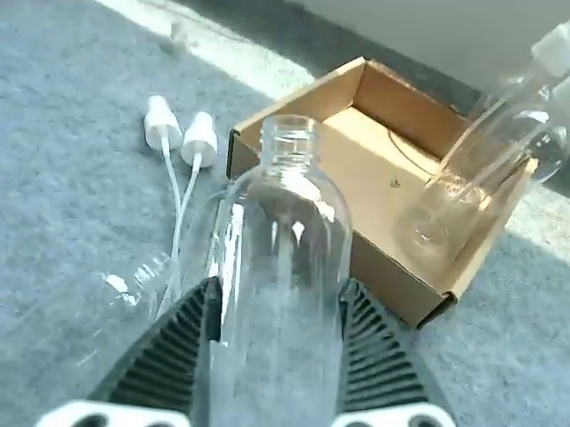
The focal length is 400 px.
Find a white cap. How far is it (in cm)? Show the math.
Position in the image: (158, 117)
Edge pixels: (144, 123), (177, 121)
Apparent size = sqrt((177 - 144)^2 + (123 - 121)^2) = 33 px
Real size ≈ 2.1 cm
Depth = focal length * real size / apparent size = 400 * 2.1 / 33 = 25.5 cm
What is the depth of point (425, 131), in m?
0.321
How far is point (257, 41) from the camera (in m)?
0.390
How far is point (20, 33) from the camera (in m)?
0.328
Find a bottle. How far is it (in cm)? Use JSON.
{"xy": [286, 229], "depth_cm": 12.3}
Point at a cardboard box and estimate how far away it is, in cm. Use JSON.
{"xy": [386, 133], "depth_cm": 33.1}
